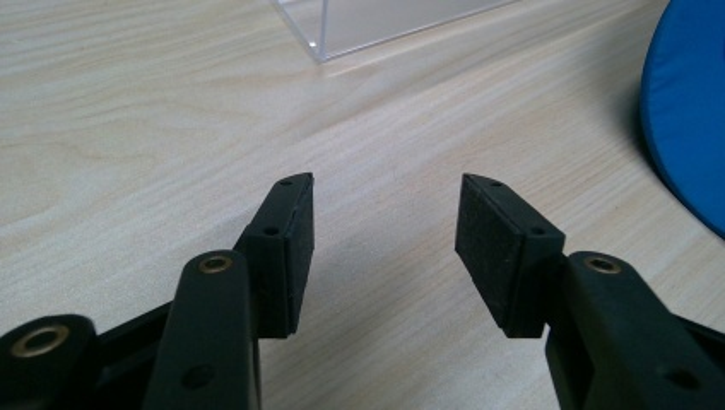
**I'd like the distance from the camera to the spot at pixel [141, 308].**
approx. 11.0 cm

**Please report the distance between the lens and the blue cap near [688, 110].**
approx. 16.1 cm

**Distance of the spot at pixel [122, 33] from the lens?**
approx. 15.7 cm

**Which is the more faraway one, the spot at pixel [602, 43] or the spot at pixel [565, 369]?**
the spot at pixel [602, 43]

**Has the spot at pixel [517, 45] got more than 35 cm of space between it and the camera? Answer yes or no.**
no

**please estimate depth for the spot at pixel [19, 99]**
approx. 13.5 cm

